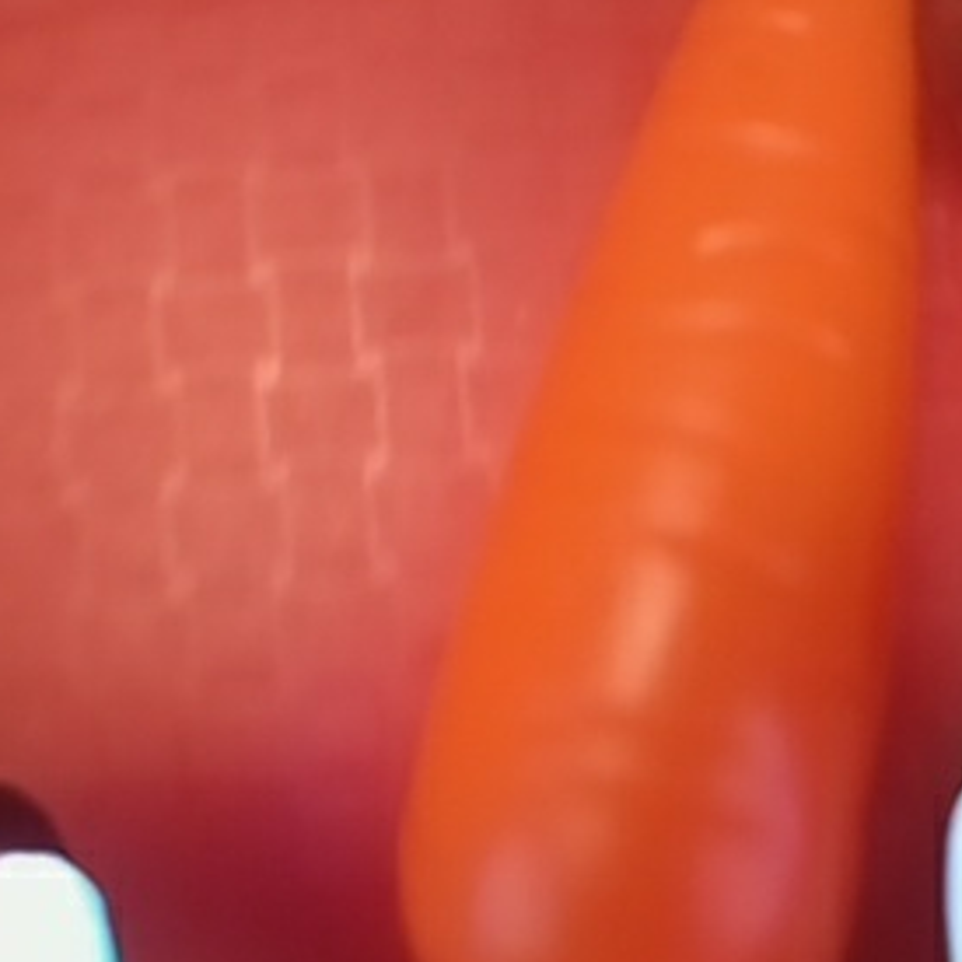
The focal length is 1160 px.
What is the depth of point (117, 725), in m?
0.091
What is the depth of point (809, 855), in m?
0.068
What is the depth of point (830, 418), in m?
0.074
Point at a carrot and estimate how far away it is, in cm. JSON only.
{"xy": [704, 470], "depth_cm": 7.2}
